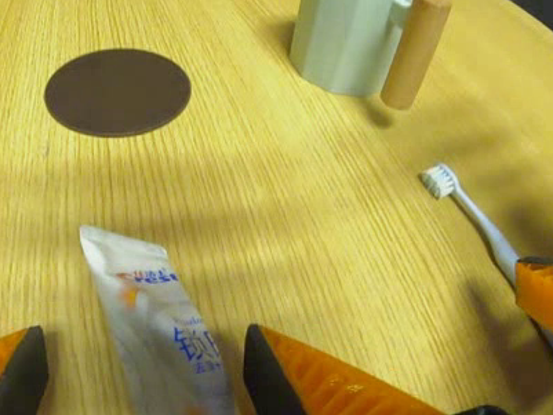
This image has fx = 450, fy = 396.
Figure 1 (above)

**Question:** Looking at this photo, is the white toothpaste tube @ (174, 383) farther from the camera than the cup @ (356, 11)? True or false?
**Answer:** False.

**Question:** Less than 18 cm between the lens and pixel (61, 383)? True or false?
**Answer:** True.

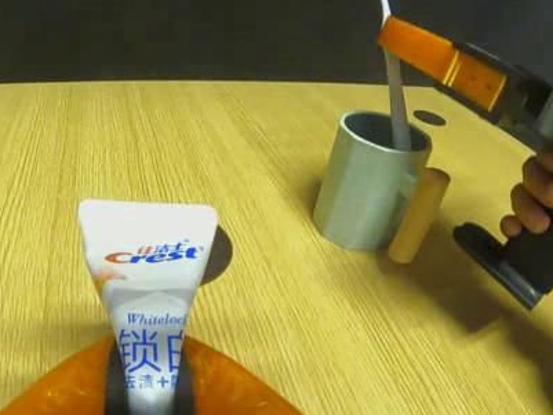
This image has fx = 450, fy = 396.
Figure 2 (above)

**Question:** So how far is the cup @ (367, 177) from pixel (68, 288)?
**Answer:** 21.8 cm.

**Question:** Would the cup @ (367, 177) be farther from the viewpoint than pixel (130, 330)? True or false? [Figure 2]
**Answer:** True.

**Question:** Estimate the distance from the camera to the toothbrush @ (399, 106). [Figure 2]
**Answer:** 30.2 cm.

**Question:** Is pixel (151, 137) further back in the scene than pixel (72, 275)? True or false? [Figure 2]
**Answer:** True.

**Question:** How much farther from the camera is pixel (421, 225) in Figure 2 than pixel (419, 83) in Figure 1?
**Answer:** 7.1 cm.

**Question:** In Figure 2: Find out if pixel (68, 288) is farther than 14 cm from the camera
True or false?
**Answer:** True.

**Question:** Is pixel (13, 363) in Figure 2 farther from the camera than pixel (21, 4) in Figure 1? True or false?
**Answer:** False.

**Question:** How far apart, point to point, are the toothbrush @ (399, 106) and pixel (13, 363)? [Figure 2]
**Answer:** 30.8 cm.

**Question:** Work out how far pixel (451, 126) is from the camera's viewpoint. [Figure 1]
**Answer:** 28.2 cm.

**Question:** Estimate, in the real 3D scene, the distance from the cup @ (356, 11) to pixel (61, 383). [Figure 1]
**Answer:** 25.2 cm.

